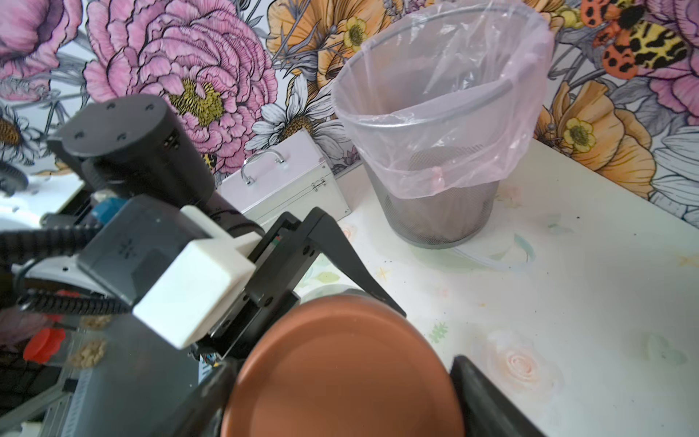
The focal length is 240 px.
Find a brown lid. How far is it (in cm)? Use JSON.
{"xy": [343, 372], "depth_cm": 7.4}
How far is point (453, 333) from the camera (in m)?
0.393
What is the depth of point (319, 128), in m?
0.652
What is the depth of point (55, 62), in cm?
42.0
